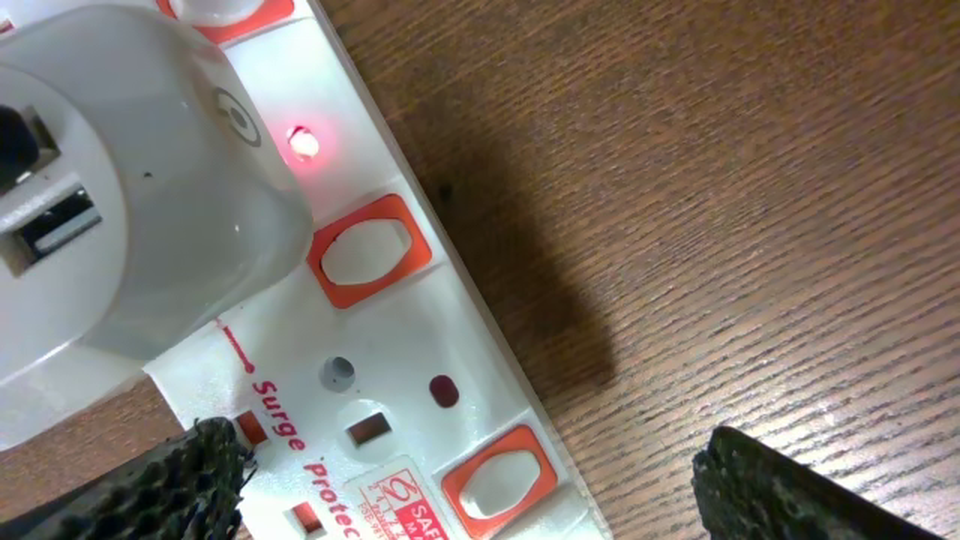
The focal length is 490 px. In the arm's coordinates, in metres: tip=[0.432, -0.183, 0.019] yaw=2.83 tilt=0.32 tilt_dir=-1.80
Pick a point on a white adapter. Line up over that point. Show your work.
White adapter: at (135, 195)
Where the gripper would land: (475, 436)
Offset right in the picture ~ -0.046 m
Offset up in the picture ~ 0.047 m
Picture right, in the arm's axes = (cos(yaw), sin(yaw)) = (cos(2.83), sin(2.83)) = (-0.952, 0.307)
Picture up, in the arm's axes = (-sin(yaw), cos(yaw)) = (-0.307, -0.952)
Move = offset right * picture right + offset up * picture up = -0.046 * (-0.952, 0.307) + 0.047 * (-0.307, -0.952) = (0.029, -0.059) m
Target = tip + move = (0.432, -0.183) + (0.029, -0.059) = (0.461, -0.242) m
Length of the move = sqrt(0.029**2 + (-0.059)**2) = 0.066 m
Already lined up (within 0.02 m)? 0.066 >= 0.02, so no
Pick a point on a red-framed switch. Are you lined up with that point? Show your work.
Red-framed switch: at (368, 251)
Where the gripper would land: (475, 436)
Offset right in the picture ~ -0.020 m
Offset up in the picture ~ 0.038 m
Picture right, in the arm's axes = (cos(yaw), sin(yaw)) = (cos(2.83), sin(2.83)) = (-0.952, 0.307)
Picture up, in the arm's axes = (-sin(yaw), cos(yaw)) = (-0.307, -0.952)
Move = offset right * picture right + offset up * picture up = -0.020 * (-0.952, 0.307) + 0.038 * (-0.307, -0.952) = (0.007, -0.042) m
Target = tip + move = (0.432, -0.183) + (0.007, -0.042) = (0.439, -0.225) m
Length of the move = sqrt(0.007**2 + (-0.042)**2) = 0.043 m
Lined up (within 0.02 m)? 0.043 >= 0.02, so no
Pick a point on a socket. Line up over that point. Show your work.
Socket: at (393, 338)
Where the gripper would land: (475, 436)
Offset right in the picture ~ -0.016 m
Offset up in the picture ~ 0.020 m
Picture right, in the arm's axes = (cos(yaw), sin(yaw)) = (cos(2.83), sin(2.83)) = (-0.952, 0.307)
Picture up, in the arm's axes = (-sin(yaw), cos(yaw)) = (-0.307, -0.952)
Move = offset right * picture right + offset up * picture up = -0.016 * (-0.952, 0.307) + 0.020 * (-0.307, -0.952) = (0.009, -0.024) m
Target = tip + move = (0.432, -0.183) + (0.009, -0.024) = (0.441, -0.207) m
Length of the move = sqrt(0.009**2 + (-0.024)**2) = 0.026 m
Already lined up (within 0.02 m)? 0.026 >= 0.02, so no
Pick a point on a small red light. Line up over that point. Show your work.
Small red light: at (305, 143)
Where the gripper would land: (475, 436)
Offset right in the picture ~ -0.032 m
Offset up in the picture ~ 0.058 m
Picture right, in the arm's axes = (cos(yaw), sin(yaw)) = (cos(2.83), sin(2.83)) = (-0.952, 0.307)
Picture up, in the arm's axes = (-sin(yaw), cos(yaw)) = (-0.307, -0.952)
Move = offset right * picture right + offset up * picture up = -0.032 * (-0.952, 0.307) + 0.058 * (-0.307, -0.952) = (0.013, -0.065) m
Target = tip + move = (0.432, -0.183) + (0.013, -0.065) = (0.445, -0.248) m
Length of the move = sqrt(0.013**2 + (-0.065)**2) = 0.066 m
Already lined up (within 0.02 m)? 0.066 >= 0.02, so no
